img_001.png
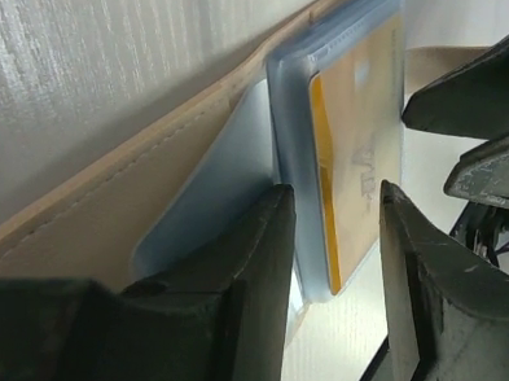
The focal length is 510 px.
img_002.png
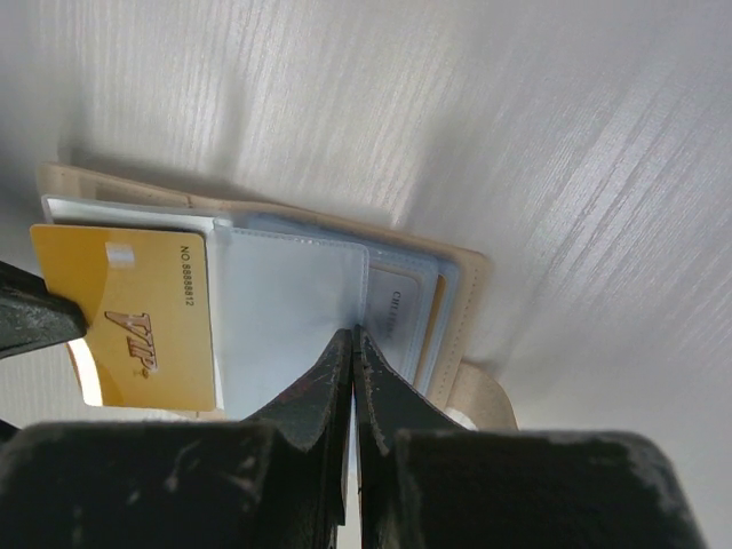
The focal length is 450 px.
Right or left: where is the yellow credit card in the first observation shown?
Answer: right
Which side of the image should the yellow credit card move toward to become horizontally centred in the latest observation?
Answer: right
